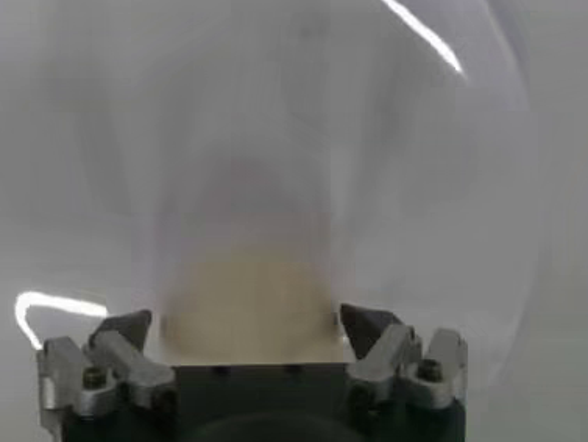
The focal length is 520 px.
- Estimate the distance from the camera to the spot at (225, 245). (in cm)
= 24.9
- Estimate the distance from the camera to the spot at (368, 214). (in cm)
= 25.4
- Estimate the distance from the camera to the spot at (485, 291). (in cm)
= 26.2
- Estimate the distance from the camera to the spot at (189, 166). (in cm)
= 23.6
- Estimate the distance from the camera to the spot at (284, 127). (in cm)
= 24.4
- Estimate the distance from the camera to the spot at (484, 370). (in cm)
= 26.9
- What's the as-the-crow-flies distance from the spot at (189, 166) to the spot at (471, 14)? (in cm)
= 15.5
